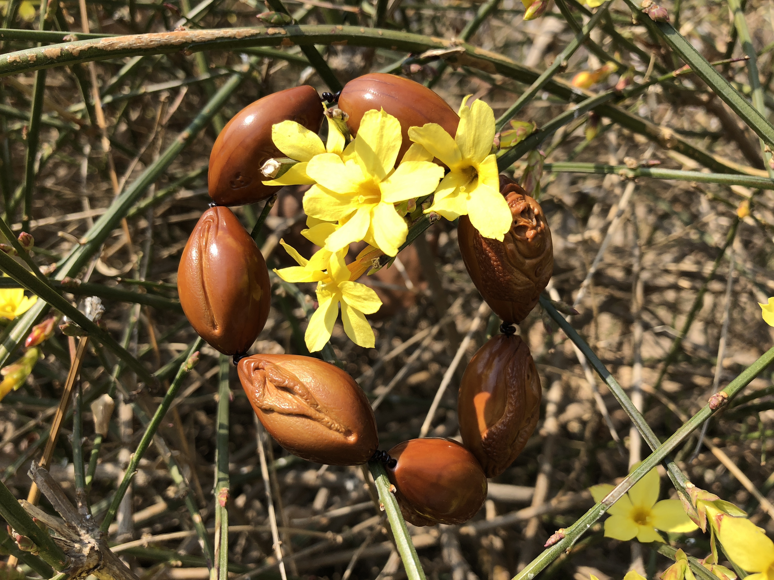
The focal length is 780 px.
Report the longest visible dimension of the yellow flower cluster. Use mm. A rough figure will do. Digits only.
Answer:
53
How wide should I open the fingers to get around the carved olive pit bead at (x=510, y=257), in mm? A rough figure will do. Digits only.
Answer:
19
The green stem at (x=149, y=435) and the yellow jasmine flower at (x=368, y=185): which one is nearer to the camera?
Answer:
yellow jasmine flower
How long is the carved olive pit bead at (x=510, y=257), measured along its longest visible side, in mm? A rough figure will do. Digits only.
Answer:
29
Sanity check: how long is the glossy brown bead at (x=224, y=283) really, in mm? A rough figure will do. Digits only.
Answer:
31
